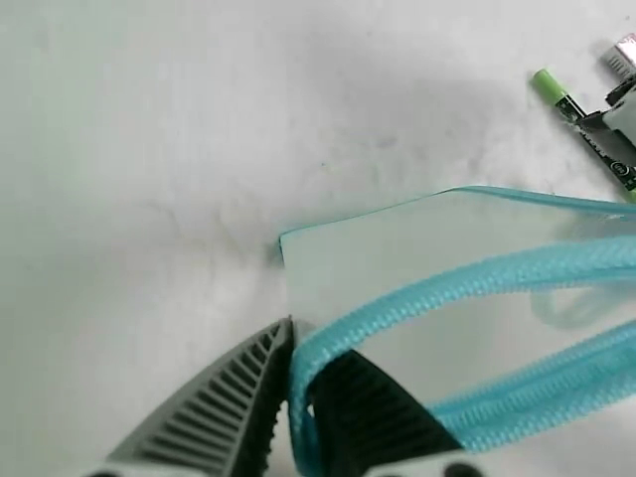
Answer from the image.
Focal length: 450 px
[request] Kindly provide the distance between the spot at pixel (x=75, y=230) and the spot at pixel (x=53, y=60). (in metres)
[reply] 0.133 m.
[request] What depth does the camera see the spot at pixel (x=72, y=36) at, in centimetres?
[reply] 33.8 cm.
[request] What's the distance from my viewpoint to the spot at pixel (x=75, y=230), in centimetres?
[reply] 31.3 cm.
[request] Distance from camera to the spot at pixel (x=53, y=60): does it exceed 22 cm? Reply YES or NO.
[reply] YES.
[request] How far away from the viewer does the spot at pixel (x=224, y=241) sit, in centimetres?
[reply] 30.5 cm.
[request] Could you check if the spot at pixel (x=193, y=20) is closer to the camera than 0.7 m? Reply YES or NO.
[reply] YES.
